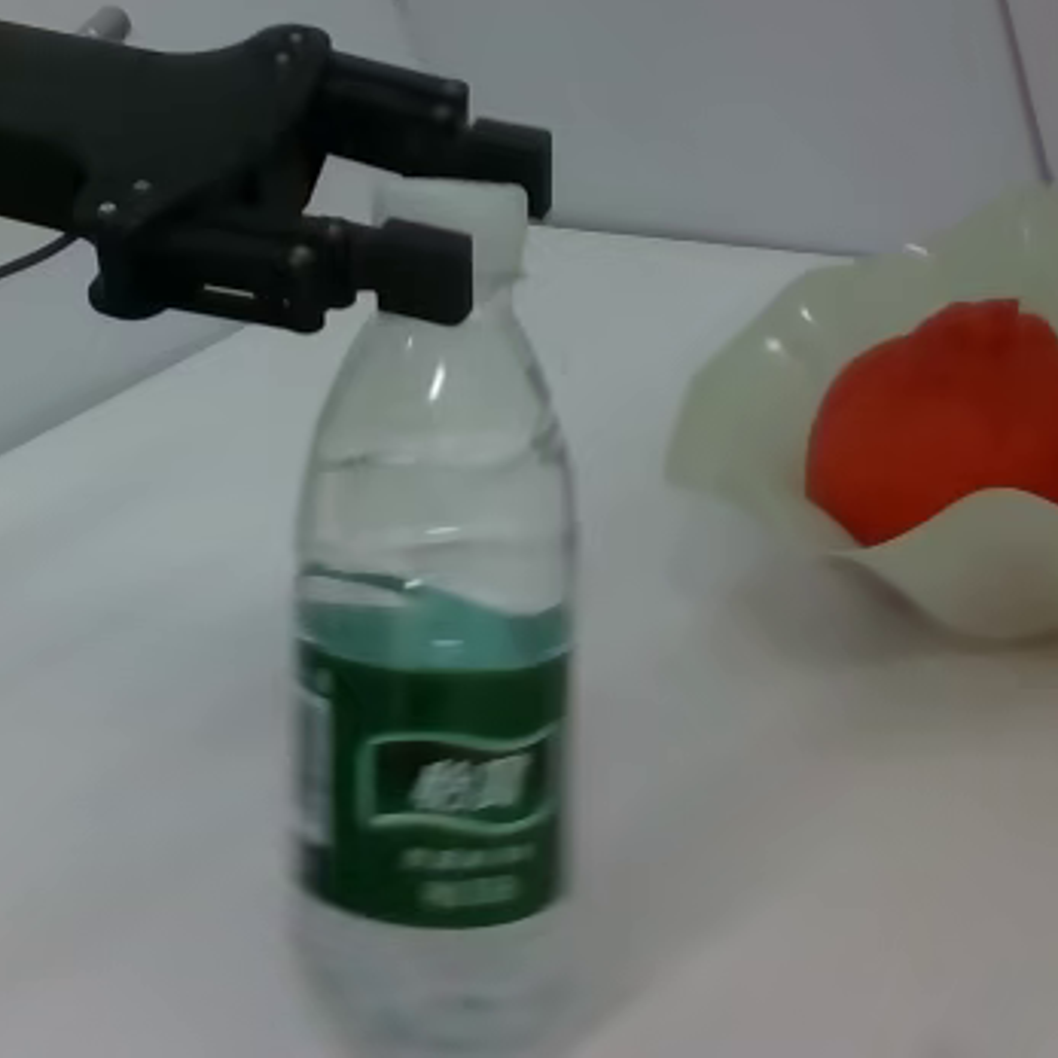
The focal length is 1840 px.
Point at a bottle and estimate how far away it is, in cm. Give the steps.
Position in the image: (434, 541)
Endpoints: (297, 617), (571, 617)
Span in the image = 571 - 297 = 274 px
Physical span: about 5.5 cm
Distance from the camera = focal length * physical span / span in the image = 1840 * 5.5 / 274 = 36.9 cm
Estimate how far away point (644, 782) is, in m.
0.470
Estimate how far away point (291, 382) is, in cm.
87.0
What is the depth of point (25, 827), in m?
0.564
